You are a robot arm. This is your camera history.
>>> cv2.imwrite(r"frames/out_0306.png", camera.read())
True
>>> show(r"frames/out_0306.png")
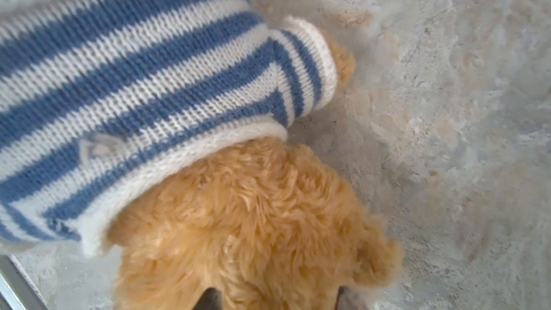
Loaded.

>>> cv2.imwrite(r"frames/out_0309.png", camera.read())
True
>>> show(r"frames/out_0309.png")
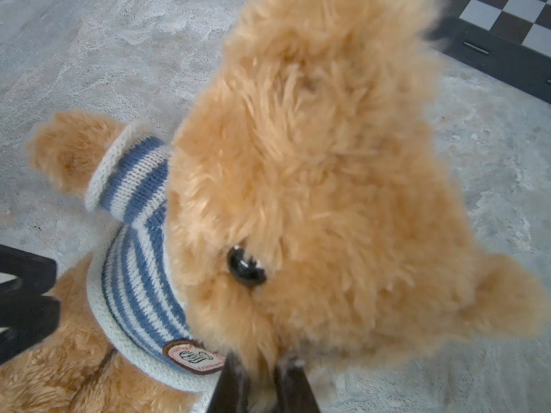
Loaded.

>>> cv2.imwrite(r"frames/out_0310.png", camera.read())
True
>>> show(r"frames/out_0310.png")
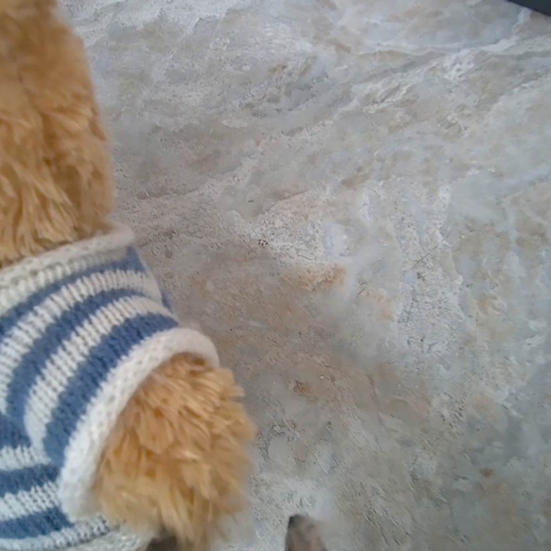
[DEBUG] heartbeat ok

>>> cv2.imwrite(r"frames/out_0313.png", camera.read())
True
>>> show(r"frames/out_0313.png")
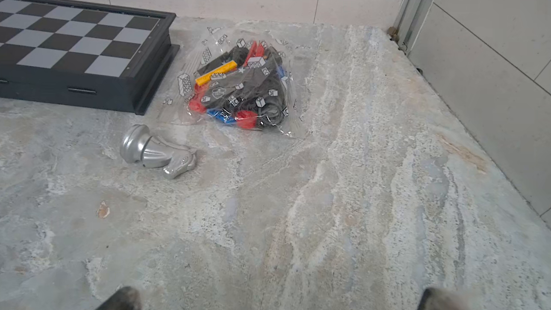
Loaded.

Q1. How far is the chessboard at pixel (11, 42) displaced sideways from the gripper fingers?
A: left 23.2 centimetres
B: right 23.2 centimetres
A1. A

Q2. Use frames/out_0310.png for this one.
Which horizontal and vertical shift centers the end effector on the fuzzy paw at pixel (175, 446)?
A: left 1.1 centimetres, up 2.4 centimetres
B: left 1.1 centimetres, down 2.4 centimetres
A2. A

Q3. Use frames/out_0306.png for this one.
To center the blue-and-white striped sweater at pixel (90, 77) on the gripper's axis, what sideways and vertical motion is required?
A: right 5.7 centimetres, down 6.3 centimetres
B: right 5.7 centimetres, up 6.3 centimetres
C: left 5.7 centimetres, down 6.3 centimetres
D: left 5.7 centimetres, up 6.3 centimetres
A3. D

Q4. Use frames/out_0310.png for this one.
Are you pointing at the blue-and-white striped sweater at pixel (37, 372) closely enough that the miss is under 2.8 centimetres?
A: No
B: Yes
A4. A

